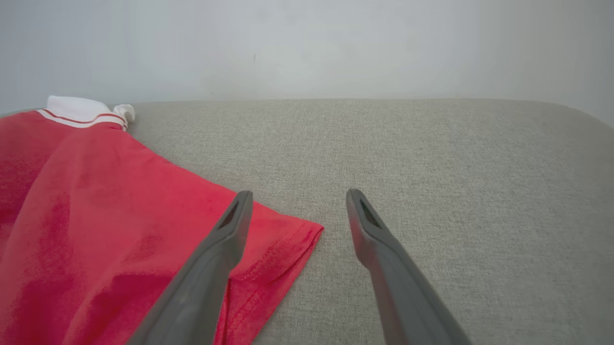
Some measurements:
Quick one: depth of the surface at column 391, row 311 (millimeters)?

62

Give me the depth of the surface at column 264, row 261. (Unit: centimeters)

14.7

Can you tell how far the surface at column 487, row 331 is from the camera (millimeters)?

124

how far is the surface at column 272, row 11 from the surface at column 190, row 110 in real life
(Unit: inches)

8.5

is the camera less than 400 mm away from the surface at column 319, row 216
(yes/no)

Yes

